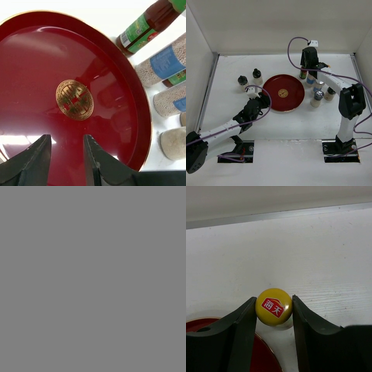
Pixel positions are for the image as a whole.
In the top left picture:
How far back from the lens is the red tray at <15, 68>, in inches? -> approximately 11.2in
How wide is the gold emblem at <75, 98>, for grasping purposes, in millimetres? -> approximately 71mm
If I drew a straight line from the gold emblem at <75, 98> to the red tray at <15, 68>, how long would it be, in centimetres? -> approximately 10.2cm
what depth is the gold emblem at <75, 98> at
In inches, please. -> approximately 12.7in
